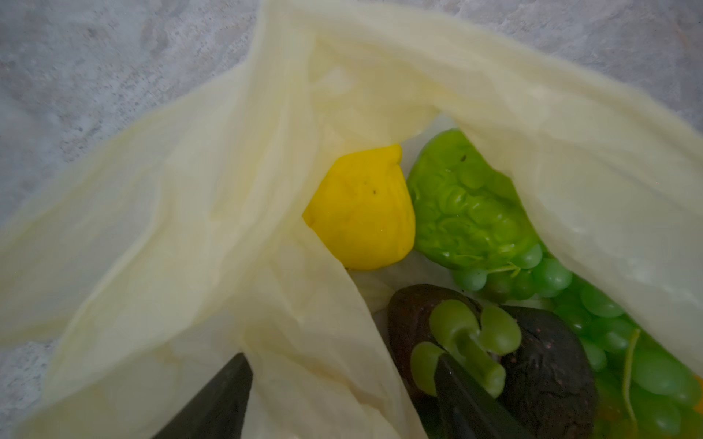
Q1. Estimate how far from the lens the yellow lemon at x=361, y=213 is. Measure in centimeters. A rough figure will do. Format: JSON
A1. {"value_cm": 11}

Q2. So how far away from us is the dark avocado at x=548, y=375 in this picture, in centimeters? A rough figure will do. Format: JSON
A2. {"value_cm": 11}

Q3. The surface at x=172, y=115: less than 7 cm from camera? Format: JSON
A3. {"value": false}

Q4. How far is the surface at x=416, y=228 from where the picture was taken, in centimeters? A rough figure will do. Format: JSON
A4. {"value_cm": 12}

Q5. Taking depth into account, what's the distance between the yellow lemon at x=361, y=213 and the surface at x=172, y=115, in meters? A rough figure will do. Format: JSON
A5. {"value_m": 0.14}

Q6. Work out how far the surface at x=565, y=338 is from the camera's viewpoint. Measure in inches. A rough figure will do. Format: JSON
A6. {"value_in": 5}

